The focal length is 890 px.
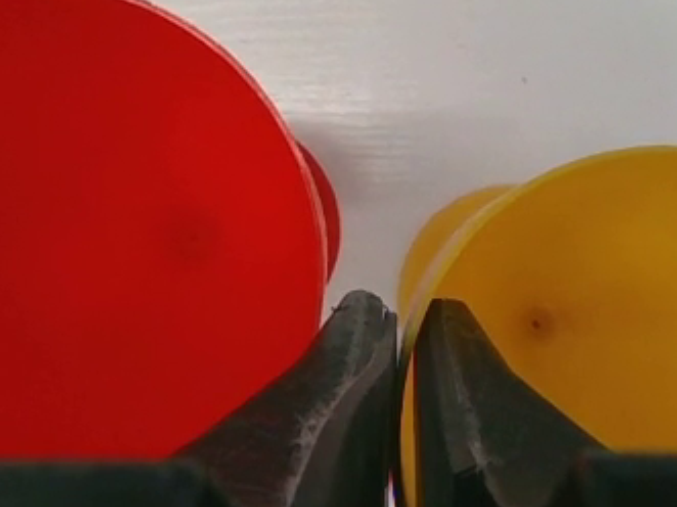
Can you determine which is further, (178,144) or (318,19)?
(318,19)

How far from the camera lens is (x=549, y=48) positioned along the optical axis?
0.930 feet

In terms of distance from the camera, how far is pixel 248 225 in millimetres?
146

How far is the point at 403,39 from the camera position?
28.6 centimetres

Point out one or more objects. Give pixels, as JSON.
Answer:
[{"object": "red wine glass", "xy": [29, 213]}]

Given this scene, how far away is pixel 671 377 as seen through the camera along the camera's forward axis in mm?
169

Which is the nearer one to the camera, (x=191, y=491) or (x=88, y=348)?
(x=191, y=491)

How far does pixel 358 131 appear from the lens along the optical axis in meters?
0.289

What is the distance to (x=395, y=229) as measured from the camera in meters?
0.290

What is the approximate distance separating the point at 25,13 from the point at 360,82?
16.6cm

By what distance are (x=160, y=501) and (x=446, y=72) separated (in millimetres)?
260

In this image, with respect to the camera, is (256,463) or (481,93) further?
(481,93)

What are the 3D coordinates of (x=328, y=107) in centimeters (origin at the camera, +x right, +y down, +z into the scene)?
(-0.3, -4.8, 28.9)

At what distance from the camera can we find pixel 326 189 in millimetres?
290

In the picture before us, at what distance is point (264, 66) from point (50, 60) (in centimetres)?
15.8

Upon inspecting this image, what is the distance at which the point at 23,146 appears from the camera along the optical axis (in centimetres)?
14.2

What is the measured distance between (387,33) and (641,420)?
0.526ft

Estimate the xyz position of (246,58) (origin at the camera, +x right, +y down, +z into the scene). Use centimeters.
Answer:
(-2.9, -6.4, 29.0)
